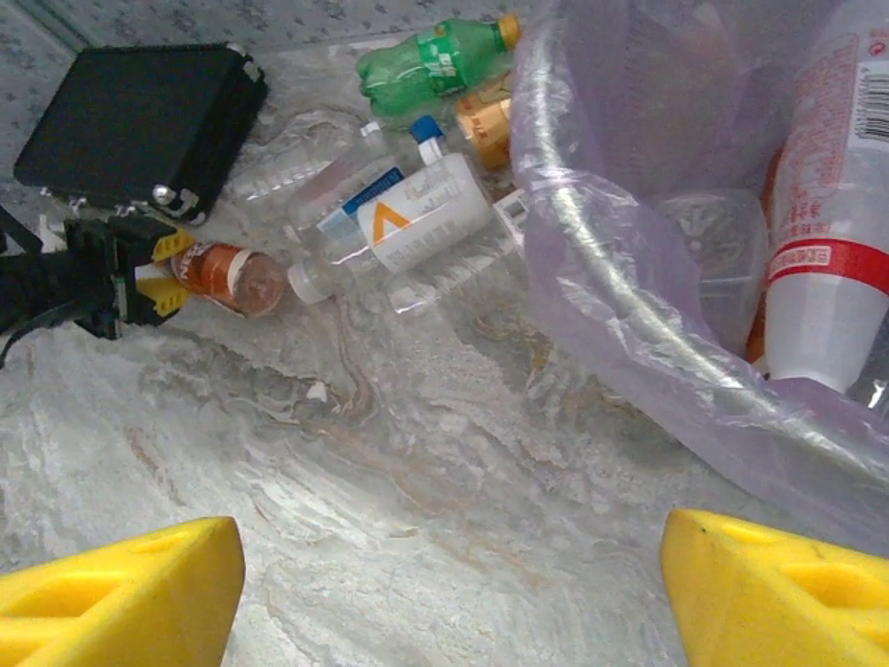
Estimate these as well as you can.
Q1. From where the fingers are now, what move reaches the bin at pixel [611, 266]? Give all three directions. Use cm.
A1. right 4.0 / up 3.0 / forward 5.8

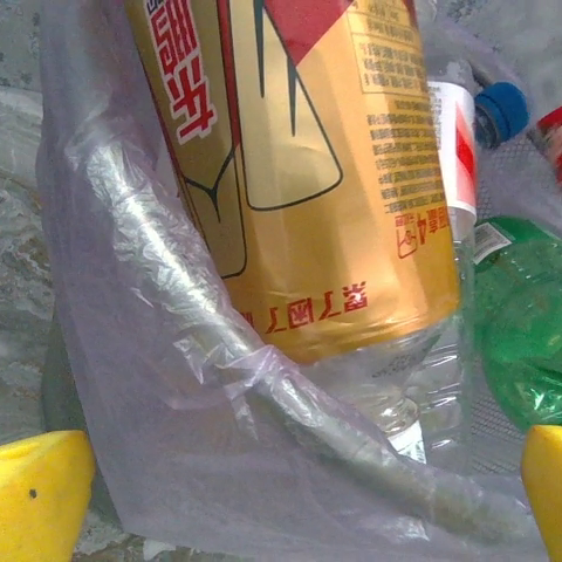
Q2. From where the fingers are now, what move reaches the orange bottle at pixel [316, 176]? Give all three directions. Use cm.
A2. right 0.2 / up 5.1 / forward 2.5

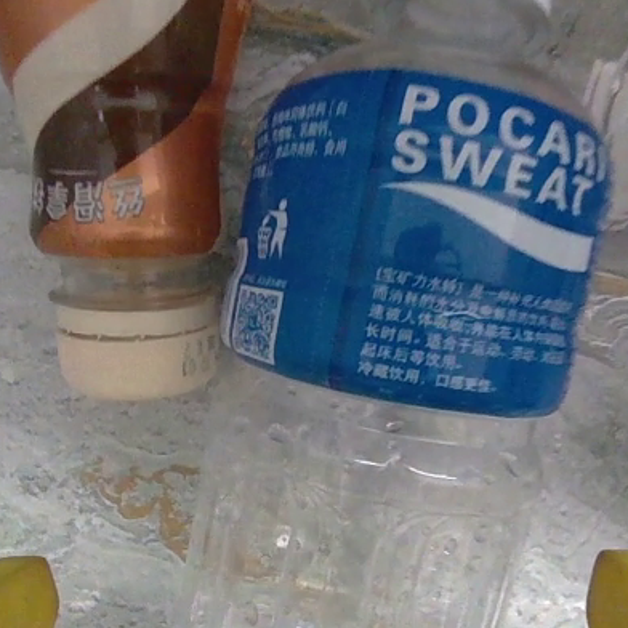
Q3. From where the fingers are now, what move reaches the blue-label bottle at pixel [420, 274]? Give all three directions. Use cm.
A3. right 1.4 / up 4.3 / forward 1.9

